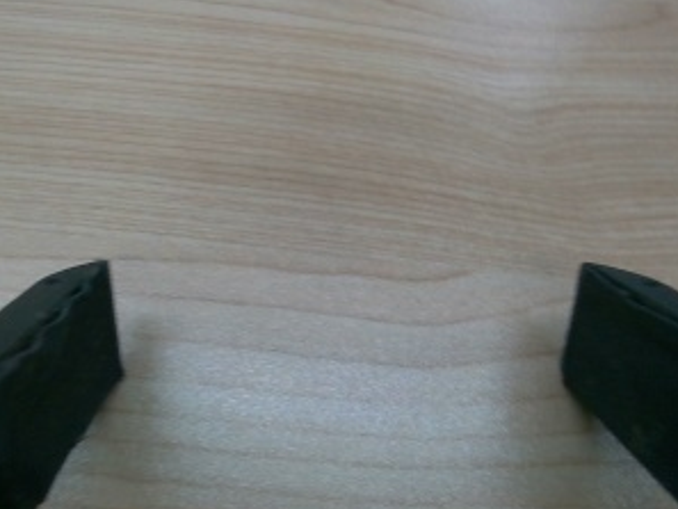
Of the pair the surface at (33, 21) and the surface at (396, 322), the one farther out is the surface at (33, 21).
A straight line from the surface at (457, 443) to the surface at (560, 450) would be 1.9 cm long.
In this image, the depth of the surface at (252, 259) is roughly 10.8 cm.
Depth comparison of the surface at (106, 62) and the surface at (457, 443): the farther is the surface at (106, 62).
